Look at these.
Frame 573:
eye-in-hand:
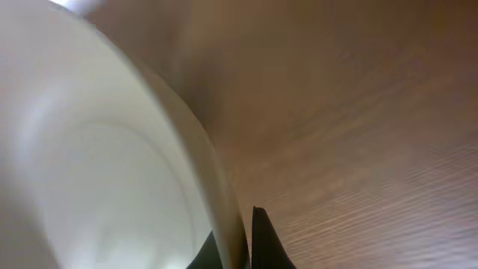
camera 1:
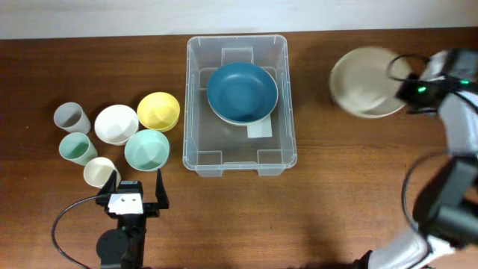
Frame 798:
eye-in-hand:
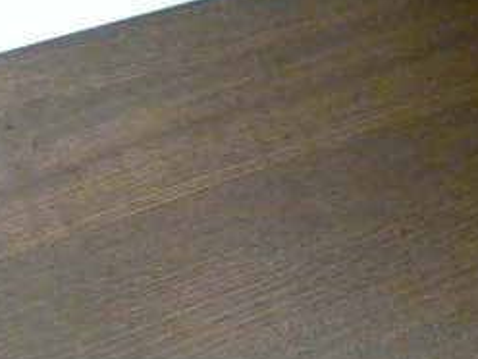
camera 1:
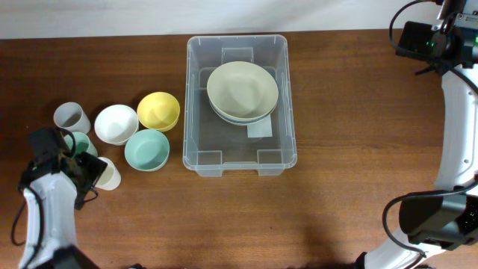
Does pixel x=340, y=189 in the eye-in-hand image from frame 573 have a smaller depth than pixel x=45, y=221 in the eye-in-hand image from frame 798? yes
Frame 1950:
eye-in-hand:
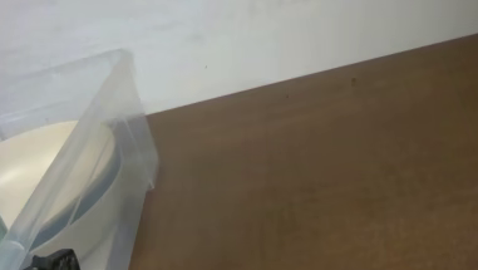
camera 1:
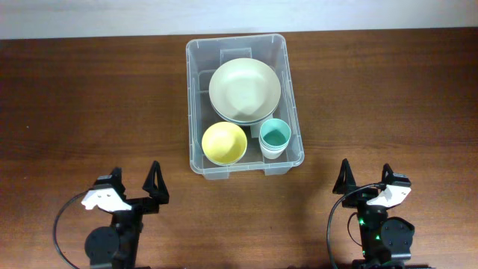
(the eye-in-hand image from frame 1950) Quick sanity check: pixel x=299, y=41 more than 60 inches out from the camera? no
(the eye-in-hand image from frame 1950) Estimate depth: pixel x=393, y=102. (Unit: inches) around 19.0 inches
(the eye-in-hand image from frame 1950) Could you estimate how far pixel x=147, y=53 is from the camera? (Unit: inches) around 24.1 inches
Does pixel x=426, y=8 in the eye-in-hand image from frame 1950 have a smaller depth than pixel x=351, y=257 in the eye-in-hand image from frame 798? no
